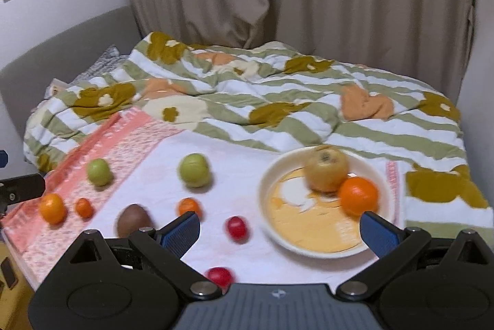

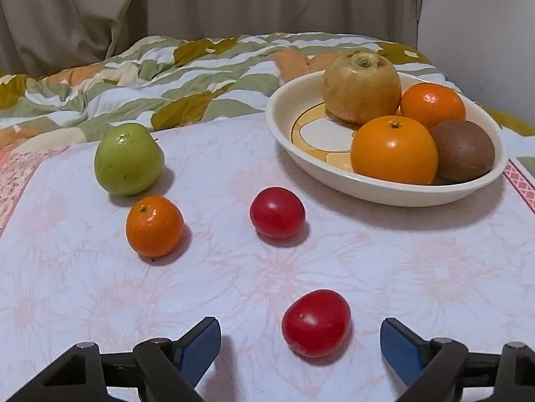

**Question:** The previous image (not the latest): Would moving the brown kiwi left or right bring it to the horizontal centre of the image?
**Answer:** right

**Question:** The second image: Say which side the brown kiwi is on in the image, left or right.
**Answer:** right

